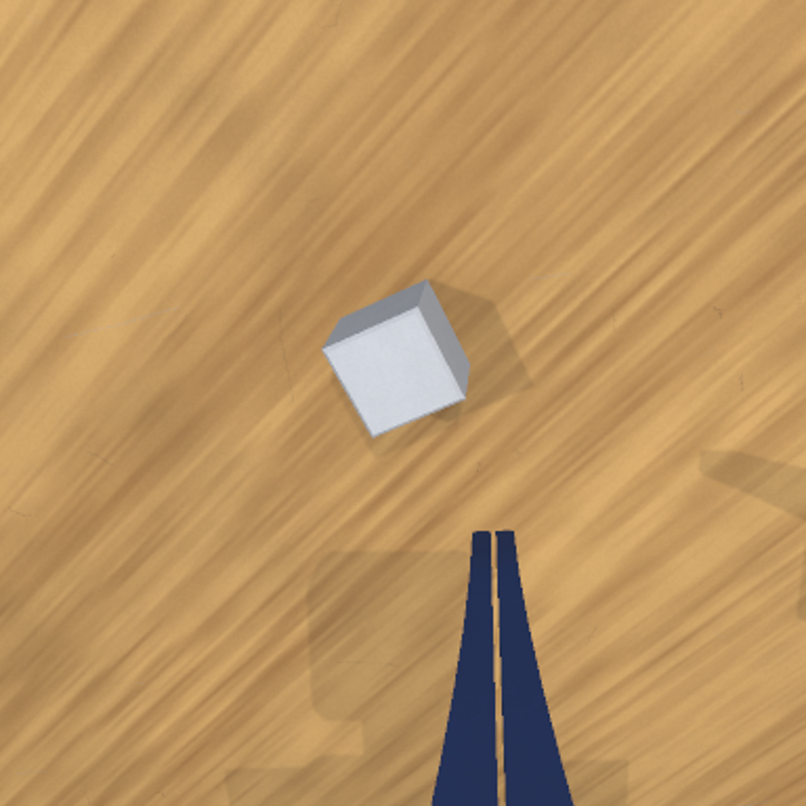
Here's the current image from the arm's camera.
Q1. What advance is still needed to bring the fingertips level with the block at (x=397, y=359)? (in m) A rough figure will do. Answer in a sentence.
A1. The remaining forward travel before the fingers are even with the block at (x=397, y=359) is 0.05 m.

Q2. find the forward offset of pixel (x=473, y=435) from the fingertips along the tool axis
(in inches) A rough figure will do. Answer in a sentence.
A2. In the gripper's forward direction, the gap from the tips to pixel (x=473, y=435) measures 3 in.

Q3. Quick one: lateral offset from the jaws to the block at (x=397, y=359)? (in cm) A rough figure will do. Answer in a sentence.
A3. The horizontal offset in the image from the tool tip to the block at (x=397, y=359) is 2 cm to the left.

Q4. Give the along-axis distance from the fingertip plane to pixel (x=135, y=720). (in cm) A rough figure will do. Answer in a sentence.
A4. The along-axis distance from the fingertips to pixel (x=135, y=720) works out to 8 cm.

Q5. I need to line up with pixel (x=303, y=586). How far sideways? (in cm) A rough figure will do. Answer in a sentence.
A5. To be in line with pixel (x=303, y=586), the fingertips should slide 5 cm to the left.

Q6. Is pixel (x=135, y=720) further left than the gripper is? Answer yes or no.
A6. Yes.

